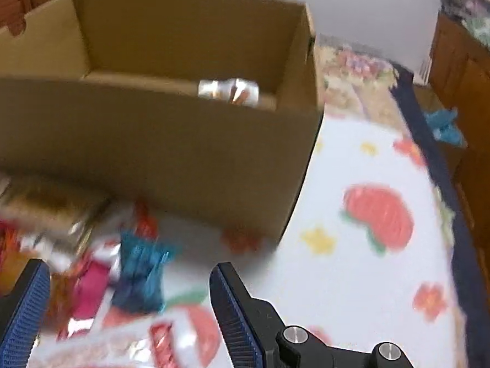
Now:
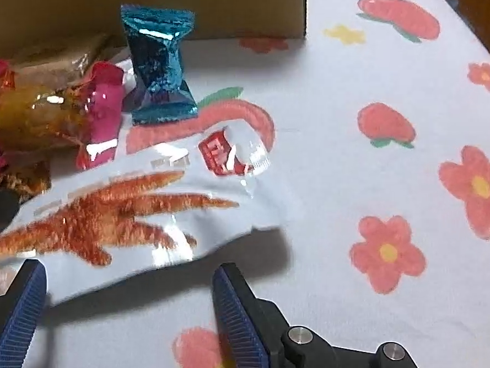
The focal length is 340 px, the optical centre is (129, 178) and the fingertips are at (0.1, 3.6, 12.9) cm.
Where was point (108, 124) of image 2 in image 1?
[90, 305]
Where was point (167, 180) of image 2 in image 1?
out of view
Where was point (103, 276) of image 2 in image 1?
out of view
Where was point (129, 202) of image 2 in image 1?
out of view
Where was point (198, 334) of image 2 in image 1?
out of view
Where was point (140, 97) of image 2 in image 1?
[121, 289]
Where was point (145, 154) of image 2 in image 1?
[114, 336]
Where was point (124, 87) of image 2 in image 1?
[109, 278]
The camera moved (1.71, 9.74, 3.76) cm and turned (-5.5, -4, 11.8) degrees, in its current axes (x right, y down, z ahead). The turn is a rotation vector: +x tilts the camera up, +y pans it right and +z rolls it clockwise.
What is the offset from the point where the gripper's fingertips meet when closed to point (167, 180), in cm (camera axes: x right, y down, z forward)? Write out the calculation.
In image 1: out of view, so can't triangulate
Estimated depth ≈ 14.2 cm
Right of the camera = (x − centre x) × depth ÷ focal length = (167 − 129) × 14.2 ÷ 340 = 1.6 cm
Down from the camera = (y − centre y) × depth ÷ focal length = (180 − 178) × 14.2 ÷ 340 = 0.1 cm
From the fingertips = (right, down, depth) − fingertips = (1.6, 0.1, 14.2) − (0.1, 3.6, 12.9) = (1.5, -3.5, 1.3) cm
Would the fingertips close on that exact spot? no
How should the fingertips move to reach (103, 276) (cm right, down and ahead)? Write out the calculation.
In image 1: out of view, so can't triangulate
Estimated depth ≈ 12.8 cm
Right of the camera = (x − centre x) × depth ÷ focal length = (103 − 129) × 12.8 ÷ 340 = -1.0 cm
Down from the camera = (y − centre y) × depth ÷ focal length = (276 − 178) × 12.8 ÷ 340 = 3.7 cm
From the fingertips = (right, down, depth) − fingertips = (-1.0, 3.7, 12.8) − (0.1, 3.6, 12.9) = (-1.1, 0.1, -0.1) cm
Would the fingertips close on that exact spot? yes
